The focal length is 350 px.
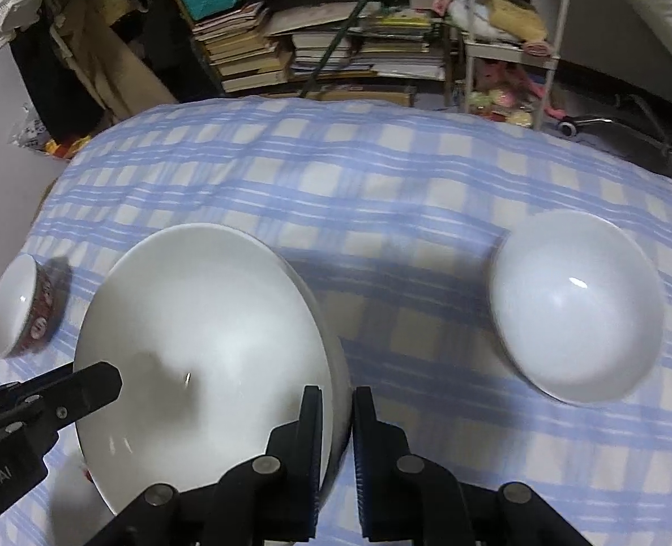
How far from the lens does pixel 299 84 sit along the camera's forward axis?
90.9cm

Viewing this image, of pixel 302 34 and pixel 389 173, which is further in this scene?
pixel 302 34

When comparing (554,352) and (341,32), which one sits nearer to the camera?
(554,352)

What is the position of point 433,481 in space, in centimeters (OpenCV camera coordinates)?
(2.2, 4.5, 6.5)

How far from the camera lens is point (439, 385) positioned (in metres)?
0.192

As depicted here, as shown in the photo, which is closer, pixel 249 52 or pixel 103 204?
pixel 103 204

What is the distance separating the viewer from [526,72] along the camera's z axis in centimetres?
80.2

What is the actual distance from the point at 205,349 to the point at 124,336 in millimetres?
43

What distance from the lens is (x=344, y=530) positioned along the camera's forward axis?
0.165m

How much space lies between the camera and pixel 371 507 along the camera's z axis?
62mm

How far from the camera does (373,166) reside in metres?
0.273

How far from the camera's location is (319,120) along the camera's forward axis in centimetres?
31.1

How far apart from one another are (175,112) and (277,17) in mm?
604

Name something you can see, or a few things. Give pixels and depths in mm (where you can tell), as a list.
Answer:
- large white bowl (206, 351): 156 mm
- red-patterned bowl (25, 312)
- plain white bowl (574, 306): 192 mm

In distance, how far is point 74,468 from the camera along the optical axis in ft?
0.591

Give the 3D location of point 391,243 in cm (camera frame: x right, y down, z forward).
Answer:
(3.8, -2.1, 23.6)

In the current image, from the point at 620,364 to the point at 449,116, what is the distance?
252 mm

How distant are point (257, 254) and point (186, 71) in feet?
3.591
